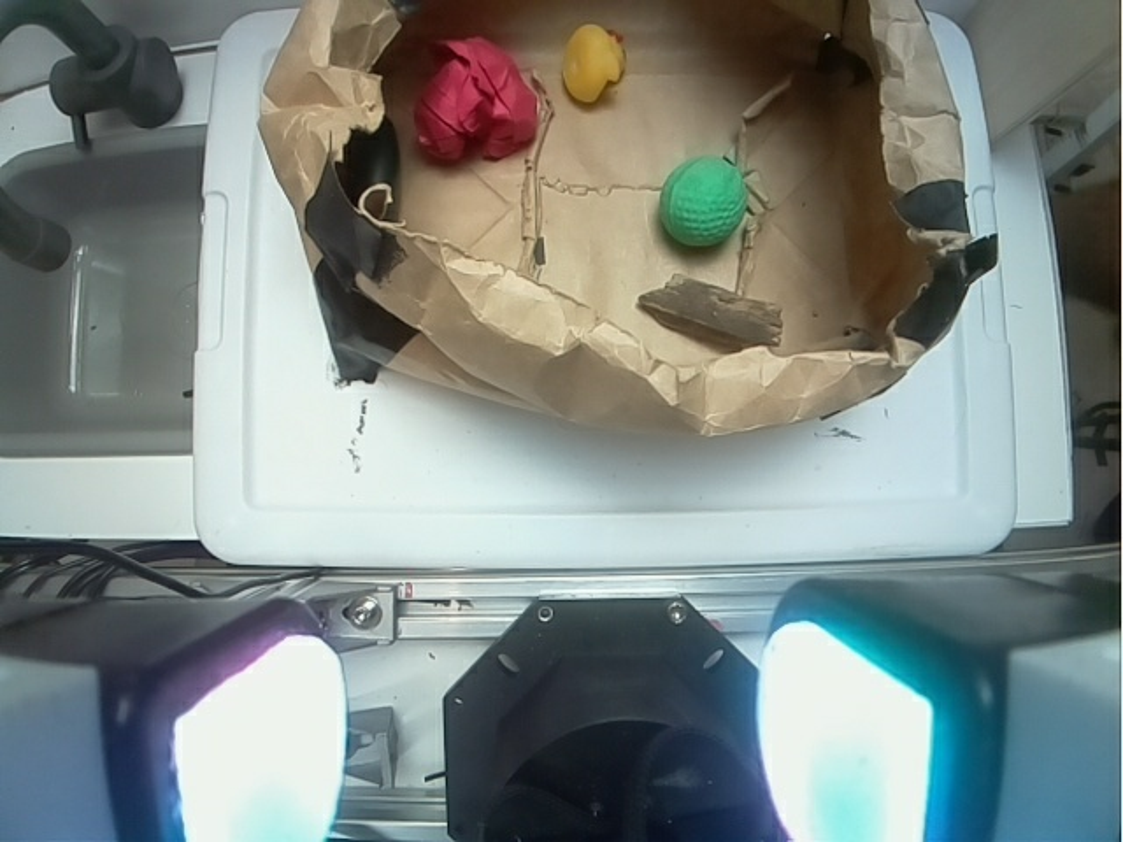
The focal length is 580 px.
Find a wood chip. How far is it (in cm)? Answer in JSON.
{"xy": [711, 313], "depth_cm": 27.2}
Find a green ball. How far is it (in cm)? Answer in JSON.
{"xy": [704, 200], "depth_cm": 25.9}
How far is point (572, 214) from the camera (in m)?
0.288
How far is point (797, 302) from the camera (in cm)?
28.1
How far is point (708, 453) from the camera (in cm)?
28.2
